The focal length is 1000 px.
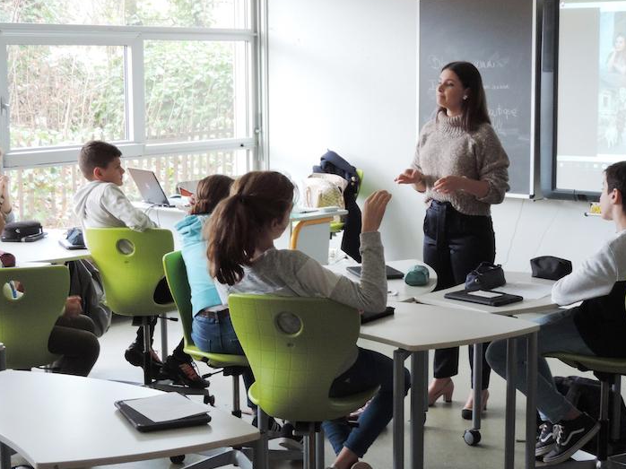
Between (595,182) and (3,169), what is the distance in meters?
3.55

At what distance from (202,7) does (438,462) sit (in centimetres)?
436

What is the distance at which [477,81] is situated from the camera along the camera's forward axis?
416 centimetres

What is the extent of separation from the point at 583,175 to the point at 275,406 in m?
3.63

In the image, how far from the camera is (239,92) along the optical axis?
7541 mm

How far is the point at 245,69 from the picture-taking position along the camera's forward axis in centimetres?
751

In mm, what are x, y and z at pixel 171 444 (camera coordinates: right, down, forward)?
(-308, 458, 2165)

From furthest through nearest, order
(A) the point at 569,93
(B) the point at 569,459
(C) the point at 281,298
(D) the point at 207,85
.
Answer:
(D) the point at 207,85
(A) the point at 569,93
(B) the point at 569,459
(C) the point at 281,298

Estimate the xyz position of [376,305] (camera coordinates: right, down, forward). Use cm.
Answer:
(19, 21, 294)

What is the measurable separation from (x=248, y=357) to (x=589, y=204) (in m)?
3.58

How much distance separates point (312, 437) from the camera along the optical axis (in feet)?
10.4

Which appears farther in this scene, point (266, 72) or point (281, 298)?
point (266, 72)

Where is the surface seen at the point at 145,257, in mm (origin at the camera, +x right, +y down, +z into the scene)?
(-726, 101, 4307)

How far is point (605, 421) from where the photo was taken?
3.58 m

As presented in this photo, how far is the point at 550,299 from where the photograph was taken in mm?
3552

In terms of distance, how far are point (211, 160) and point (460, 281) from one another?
11.7 ft

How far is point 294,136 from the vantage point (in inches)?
289

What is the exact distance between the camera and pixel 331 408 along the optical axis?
117 inches

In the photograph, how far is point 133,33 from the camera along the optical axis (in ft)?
21.8

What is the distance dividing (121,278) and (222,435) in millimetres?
2235

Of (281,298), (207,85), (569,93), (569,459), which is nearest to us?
(281,298)

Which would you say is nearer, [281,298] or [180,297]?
[281,298]

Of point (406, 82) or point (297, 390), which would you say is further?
point (406, 82)
